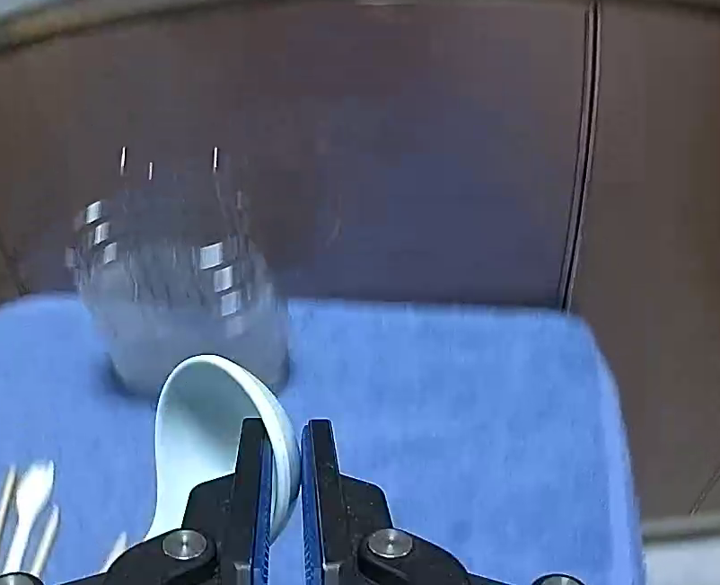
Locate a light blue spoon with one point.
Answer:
(209, 426)

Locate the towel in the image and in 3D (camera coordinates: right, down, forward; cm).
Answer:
(452, 399), at (6.7, 7.5, 38.7)

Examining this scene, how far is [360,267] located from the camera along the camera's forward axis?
1.543 feet

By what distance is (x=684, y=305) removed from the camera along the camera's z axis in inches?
17.95

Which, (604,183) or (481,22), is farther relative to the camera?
(604,183)

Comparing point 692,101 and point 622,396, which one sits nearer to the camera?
point 692,101

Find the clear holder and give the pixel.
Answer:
[182, 300]

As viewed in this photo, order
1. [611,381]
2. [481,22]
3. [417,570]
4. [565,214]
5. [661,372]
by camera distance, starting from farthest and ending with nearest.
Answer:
[661,372] > [565,214] > [611,381] > [481,22] > [417,570]

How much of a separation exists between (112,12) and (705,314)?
57.9 centimetres

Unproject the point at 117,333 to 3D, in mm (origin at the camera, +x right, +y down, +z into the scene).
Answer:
(-177, 31, 377)

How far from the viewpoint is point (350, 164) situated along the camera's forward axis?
415mm

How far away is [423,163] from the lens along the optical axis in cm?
40.9

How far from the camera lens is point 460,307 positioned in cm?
48.0

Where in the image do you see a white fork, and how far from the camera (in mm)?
(30, 507), 313 mm

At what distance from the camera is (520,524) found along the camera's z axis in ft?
0.988

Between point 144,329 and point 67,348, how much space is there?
5.79 inches

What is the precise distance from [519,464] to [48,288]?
49.2 cm

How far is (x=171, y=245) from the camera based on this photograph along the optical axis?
1.203 ft

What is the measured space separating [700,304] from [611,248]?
0.403 feet

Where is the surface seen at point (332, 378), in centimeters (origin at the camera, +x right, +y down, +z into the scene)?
(-2.0, 6.4, 41.0)

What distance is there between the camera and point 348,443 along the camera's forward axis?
36.1 cm
